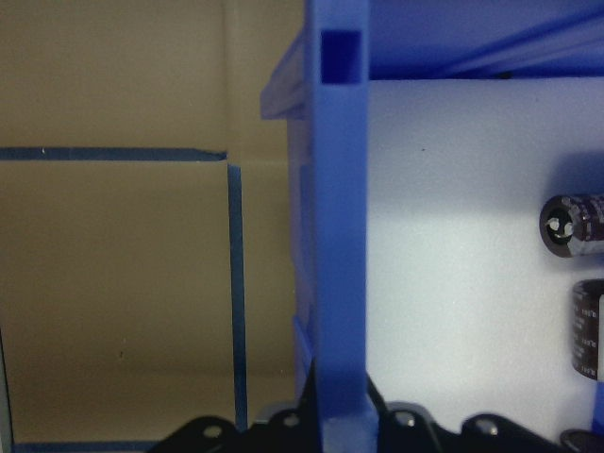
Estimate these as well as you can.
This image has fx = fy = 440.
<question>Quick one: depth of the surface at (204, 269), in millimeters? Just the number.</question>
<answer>348</answer>
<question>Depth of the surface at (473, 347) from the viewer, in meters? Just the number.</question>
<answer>0.265</answer>
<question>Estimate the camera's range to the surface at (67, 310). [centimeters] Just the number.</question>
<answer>34.7</answer>
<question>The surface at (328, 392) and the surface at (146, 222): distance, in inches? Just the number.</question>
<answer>10.6</answer>
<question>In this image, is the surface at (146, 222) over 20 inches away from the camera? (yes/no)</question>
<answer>no</answer>
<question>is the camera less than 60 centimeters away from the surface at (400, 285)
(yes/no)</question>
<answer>yes</answer>
